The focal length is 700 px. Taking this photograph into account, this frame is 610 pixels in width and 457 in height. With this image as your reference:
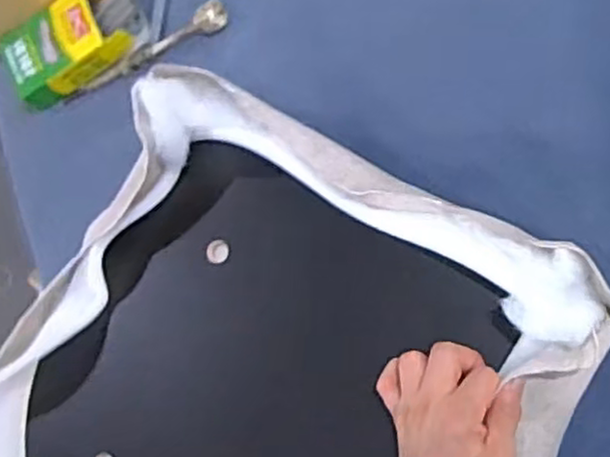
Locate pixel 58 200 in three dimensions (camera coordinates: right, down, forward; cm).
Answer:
(-26.1, -2.5, 82.7)

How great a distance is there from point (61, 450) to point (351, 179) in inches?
14.35

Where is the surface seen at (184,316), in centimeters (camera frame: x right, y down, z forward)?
(-10.5, 8.2, 65.2)

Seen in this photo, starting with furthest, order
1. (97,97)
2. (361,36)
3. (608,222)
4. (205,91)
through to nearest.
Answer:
(97,97)
(361,36)
(205,91)
(608,222)

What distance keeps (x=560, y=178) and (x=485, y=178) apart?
2.66 inches

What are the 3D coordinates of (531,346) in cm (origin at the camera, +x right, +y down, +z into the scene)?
(17.5, 9.0, 51.1)

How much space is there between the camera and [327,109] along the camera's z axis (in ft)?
2.365

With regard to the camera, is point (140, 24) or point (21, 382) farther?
point (140, 24)

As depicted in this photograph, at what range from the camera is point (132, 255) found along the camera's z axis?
0.668 m

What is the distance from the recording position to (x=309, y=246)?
0.636 meters

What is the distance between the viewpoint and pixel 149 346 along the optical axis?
2.156ft

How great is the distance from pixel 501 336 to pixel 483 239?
79 millimetres

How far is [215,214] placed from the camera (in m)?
0.656

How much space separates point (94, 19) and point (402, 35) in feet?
1.025

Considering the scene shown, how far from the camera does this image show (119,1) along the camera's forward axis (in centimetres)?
79.0

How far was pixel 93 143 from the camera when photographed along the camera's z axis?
2.699 feet

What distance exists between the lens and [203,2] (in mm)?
778

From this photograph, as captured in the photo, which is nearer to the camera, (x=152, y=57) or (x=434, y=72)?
(x=434, y=72)

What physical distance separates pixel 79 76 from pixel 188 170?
212 mm

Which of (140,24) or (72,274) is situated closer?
(72,274)

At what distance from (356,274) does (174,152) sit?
0.185 metres

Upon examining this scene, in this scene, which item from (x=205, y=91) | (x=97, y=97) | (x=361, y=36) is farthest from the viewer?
(x=97, y=97)

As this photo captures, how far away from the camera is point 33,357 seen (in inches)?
27.25
